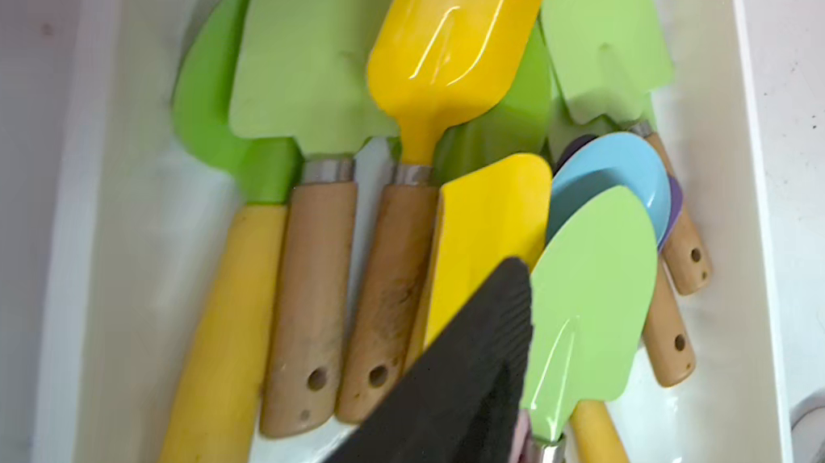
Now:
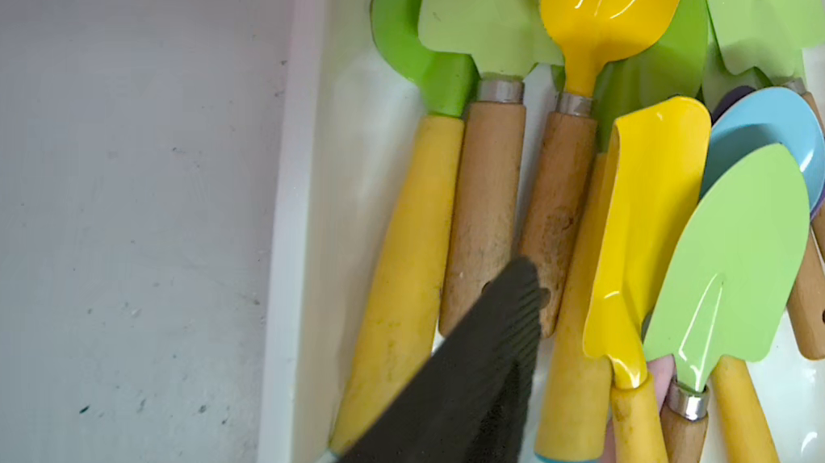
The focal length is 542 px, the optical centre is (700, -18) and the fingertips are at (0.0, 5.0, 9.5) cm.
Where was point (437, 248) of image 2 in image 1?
[255, 343]
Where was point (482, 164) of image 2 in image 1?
[308, 249]
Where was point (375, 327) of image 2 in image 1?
[179, 442]
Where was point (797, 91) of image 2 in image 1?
[640, 133]
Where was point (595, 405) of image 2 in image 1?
out of view
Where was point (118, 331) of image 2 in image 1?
out of view
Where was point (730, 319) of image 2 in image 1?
[585, 362]
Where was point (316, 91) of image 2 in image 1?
[97, 195]
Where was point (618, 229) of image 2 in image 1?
[456, 293]
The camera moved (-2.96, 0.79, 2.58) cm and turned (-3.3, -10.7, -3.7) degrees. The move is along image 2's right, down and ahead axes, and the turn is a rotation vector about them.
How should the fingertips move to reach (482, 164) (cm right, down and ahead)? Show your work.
Same point in image 1: (308, 249)
Lens distortion: small
With the camera's turn undone = (308, 249) rotated by (3.3, 10.7, 3.7) degrees = (439, 166)
Parallax in x = 439 − 482 = -43 px
Pixels from centre = 439 − 700 = -261 px
Depth = (focal length × move right − pixels from centre × move ahead) / parallax = (542 × (-2.96) − (-261) × 2.58) / (-43) = (-1604.32 − (-673.38)) / (-43) = -930.94 / (-43) = 21.6 cm
Right of the camera ≈ -8.7 cm
Down from the camera ≈ 6.8 cm
Offset = (right, down, depth) − fingertips = (-8.7, 6.8, 21.6) − (0.0, 5.0, 9.5) = (-8.7, 1.8, 12.1) cm
Would closing now pinch that exact spot? no
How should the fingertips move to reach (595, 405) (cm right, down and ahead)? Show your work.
Same point in image 1: out of view, so can't triangulate
Estimated depth ≈ 19.7 cm
Right of the camera ≈ -3.8 cm
Down from the camera ≈ 14.5 cm
Offset = (right, down, depth) − fingertips = (-3.8, 14.5, 19.7) − (0.0, 5.0, 9.5) = (-3.8, 9.5, 10.2) cm
Would closing now pinch that exact spot? no
